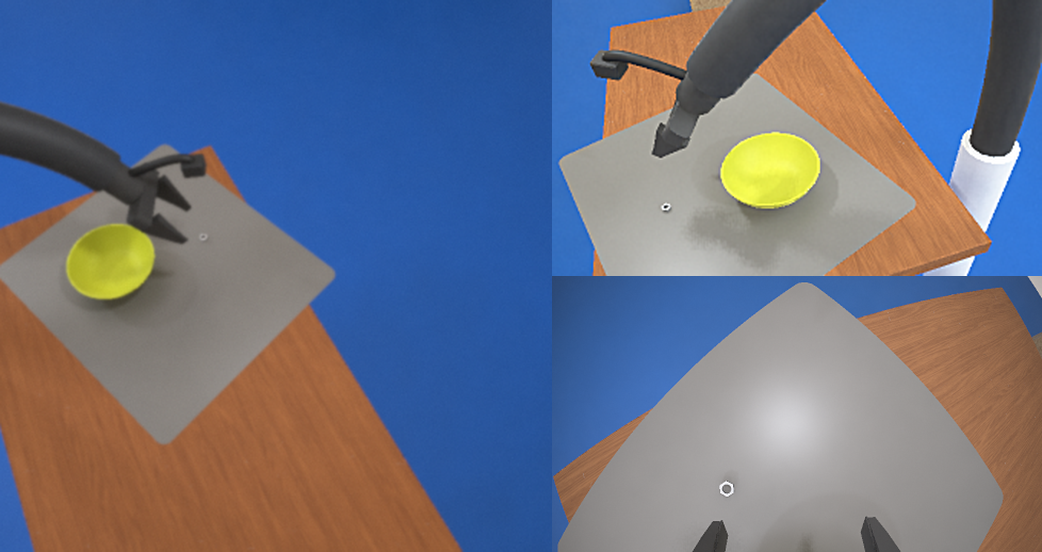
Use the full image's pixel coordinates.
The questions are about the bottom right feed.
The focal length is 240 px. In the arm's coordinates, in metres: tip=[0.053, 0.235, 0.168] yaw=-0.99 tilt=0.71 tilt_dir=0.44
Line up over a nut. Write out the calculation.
Nut: at (723, 491)
Where the gripper would land if it went straight down: (778, 499)
Offset right in the image ≈ -0.053 m
Offset up in the image ≈ 0.008 m
Image right, in the arm's axes = (cos(yaw), sin(yaw)) = (cos(-0.99), sin(-0.99)) = (0.549, -0.836)
Image up, in the arm's axes = (-sin(yaw), cos(yaw)) = (0.836, 0.549)
Move = offset right × image right + offset up × image up = -0.053 × (0.549, -0.836) + 0.008 × (0.836, 0.549) = (-0.022, 0.049) m
Target = tip + move = (0.053, 0.235) + (-0.022, 0.049) = (0.031, 0.284) m
Length of the move = √((-0.022)² + 0.049²) = 0.054 m
Lined up to begin with (within 0.02 m)? 0.054 ≥ 0.02, so no
